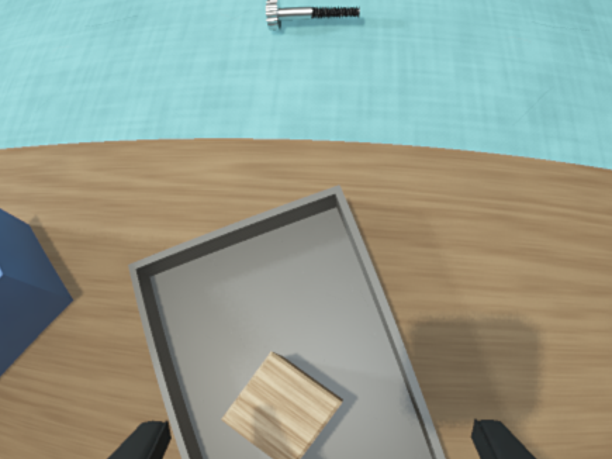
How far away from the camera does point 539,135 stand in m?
0.22

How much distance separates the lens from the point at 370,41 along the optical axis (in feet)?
0.80

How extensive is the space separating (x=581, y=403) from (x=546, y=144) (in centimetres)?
12.9

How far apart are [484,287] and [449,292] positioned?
0.02 m

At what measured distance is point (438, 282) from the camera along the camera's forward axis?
0.640 feet

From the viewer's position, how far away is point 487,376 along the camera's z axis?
0.18 m

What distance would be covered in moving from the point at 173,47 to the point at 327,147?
11.9 cm

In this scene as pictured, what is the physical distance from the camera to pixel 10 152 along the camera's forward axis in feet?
0.80

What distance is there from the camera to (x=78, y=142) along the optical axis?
23.9 centimetres

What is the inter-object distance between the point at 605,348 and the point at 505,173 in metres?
0.10

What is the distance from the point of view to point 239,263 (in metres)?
0.20

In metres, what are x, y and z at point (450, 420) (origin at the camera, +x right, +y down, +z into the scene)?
(0.061, 0.079, 0.175)

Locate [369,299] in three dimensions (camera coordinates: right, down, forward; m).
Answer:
(0.027, 0.029, 0.192)

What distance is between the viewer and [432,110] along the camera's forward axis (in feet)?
0.74
